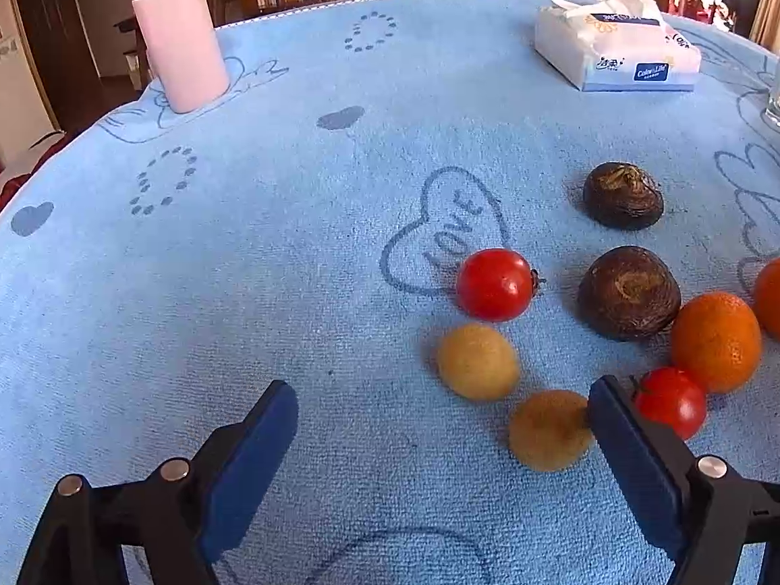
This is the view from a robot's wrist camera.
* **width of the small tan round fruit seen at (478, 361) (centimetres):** 2.6
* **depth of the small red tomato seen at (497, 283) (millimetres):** 148
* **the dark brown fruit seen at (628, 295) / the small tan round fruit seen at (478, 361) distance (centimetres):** 6.4
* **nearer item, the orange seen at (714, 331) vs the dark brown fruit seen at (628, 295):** orange
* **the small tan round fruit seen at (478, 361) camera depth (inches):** 5.1
